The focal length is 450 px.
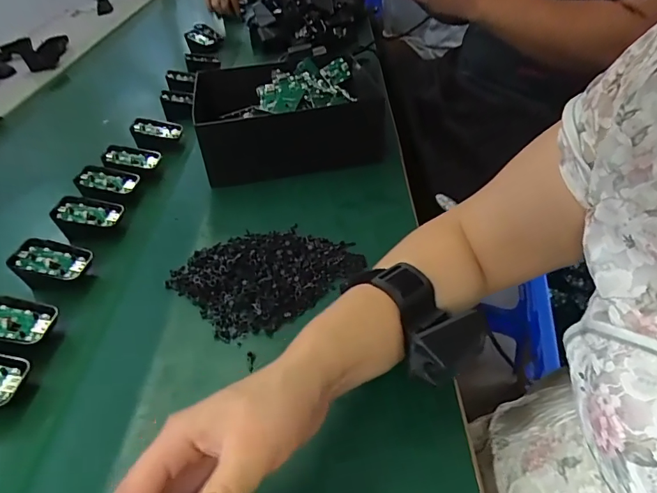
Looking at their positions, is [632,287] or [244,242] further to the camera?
[244,242]

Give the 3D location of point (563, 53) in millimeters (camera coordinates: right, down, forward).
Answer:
(315, -259, 605)

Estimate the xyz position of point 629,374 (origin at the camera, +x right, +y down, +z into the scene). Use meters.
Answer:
(0.140, 0.060, 0.210)

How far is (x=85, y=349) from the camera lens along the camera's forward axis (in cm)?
41.0

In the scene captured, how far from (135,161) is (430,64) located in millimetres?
696

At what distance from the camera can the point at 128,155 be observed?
0.602 m

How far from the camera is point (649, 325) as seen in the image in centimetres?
21.5

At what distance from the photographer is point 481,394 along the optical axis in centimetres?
72.0

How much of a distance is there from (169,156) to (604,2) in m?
0.580

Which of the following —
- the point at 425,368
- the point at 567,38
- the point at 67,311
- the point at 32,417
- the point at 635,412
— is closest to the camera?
the point at 635,412

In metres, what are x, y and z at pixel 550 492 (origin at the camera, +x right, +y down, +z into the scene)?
(0.144, 0.160, 0.294)

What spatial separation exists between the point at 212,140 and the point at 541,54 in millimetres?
465

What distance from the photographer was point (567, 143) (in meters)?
0.268

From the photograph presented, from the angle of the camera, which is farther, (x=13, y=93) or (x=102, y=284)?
(x=13, y=93)

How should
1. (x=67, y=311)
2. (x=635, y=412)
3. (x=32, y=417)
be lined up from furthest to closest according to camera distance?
1. (x=67, y=311)
2. (x=32, y=417)
3. (x=635, y=412)

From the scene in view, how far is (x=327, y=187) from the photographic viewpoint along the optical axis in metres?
0.563

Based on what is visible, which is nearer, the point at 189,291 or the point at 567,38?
the point at 189,291

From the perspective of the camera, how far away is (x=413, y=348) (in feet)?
0.960

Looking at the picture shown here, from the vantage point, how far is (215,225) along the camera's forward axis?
51.7 centimetres

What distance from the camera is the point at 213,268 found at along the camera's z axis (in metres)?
0.445

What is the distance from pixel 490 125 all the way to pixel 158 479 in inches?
28.97

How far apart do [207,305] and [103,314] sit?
4.29 inches

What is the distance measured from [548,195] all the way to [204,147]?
1.234 ft
